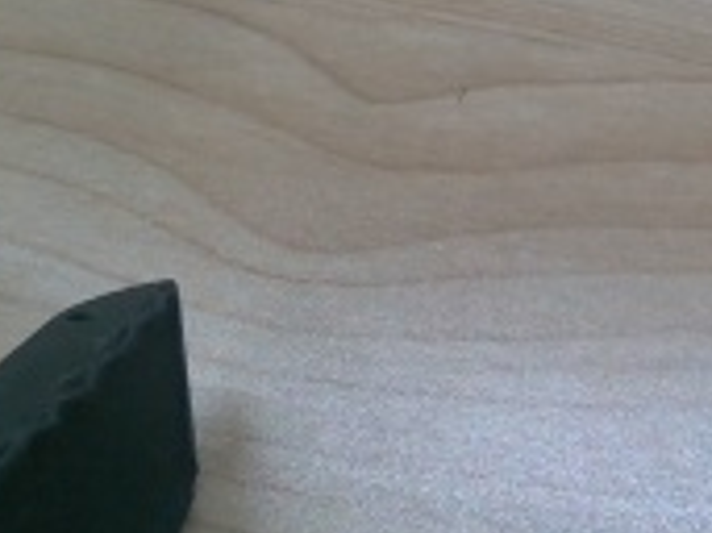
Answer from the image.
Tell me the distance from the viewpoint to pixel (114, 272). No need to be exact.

Approximately 12 centimetres

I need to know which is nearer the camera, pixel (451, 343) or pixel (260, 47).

Pixel (451, 343)

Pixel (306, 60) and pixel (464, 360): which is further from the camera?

Pixel (306, 60)

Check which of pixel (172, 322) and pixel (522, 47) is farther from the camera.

Pixel (522, 47)

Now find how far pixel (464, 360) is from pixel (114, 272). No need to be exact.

Approximately 5 centimetres

